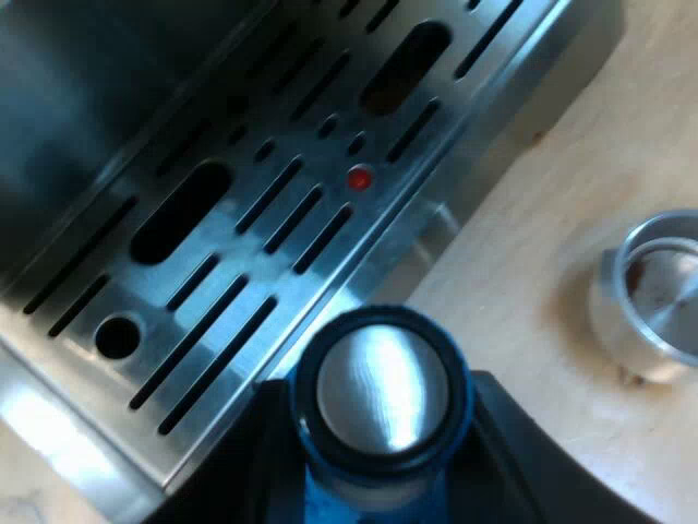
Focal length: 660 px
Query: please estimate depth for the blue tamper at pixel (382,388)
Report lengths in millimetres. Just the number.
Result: 88
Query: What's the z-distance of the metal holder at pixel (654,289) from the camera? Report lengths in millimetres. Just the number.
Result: 250
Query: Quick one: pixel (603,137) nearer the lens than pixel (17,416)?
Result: Nope
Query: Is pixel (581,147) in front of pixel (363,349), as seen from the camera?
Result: Nope
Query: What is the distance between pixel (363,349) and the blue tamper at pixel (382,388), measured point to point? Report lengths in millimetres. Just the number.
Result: 6
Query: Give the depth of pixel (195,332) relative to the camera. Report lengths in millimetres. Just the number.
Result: 259
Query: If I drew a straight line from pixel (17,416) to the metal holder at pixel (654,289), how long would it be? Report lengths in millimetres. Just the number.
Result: 249
